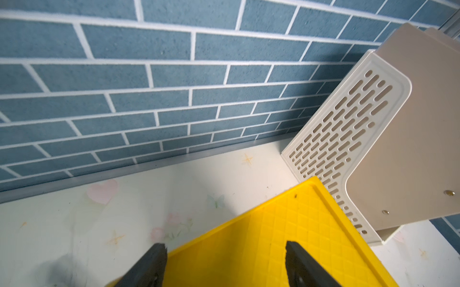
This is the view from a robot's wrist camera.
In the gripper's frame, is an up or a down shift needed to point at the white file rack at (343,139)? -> Down.
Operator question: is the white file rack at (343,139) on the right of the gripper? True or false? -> True.
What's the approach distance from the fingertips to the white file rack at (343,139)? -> 9.2 inches.
